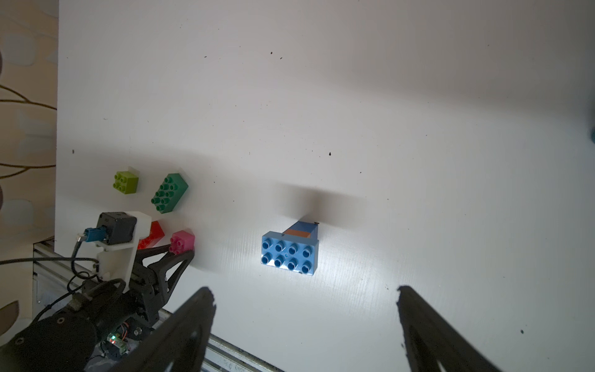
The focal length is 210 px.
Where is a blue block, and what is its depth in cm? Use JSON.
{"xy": [290, 252], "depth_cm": 22.6}
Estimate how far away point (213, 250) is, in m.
0.352
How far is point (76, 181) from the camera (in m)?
0.471
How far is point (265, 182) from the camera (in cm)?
31.6
